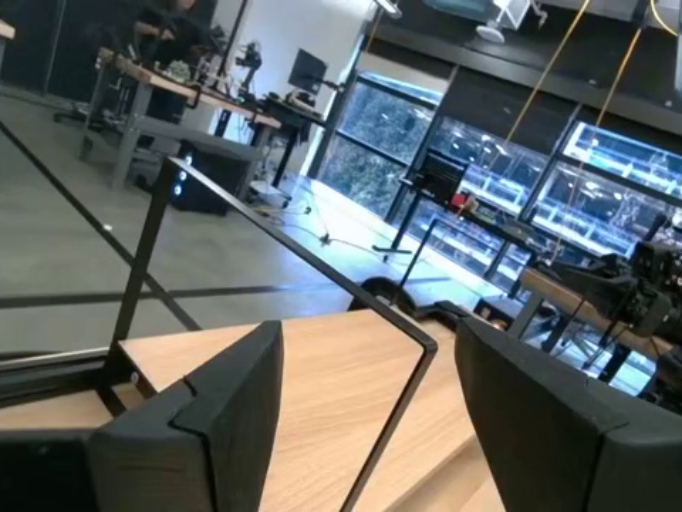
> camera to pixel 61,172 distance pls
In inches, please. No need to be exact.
116 in
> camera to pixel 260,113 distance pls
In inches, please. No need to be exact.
134 in
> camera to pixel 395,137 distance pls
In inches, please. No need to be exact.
177 in
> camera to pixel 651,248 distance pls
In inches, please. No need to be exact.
23 in
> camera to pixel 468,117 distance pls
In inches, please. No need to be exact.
166 in
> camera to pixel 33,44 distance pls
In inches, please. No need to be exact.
130 in
